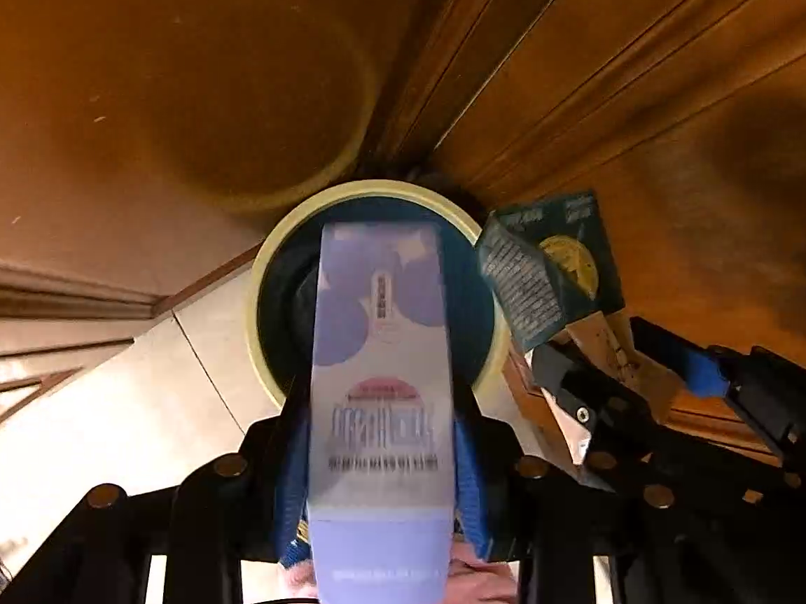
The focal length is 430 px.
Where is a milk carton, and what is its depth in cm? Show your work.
Position in the image: (381, 433)
Edge pixels: (311, 418), (452, 418)
Apparent size = 452 - 311 = 141 px
Physical size ≈ 3.3 cm
Depth = focal length × physical size / apparent size = 430 × 3.3 / 141 = 10.1 cm
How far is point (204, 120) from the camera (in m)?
0.151
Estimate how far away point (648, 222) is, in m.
0.199
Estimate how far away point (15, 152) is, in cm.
9.3
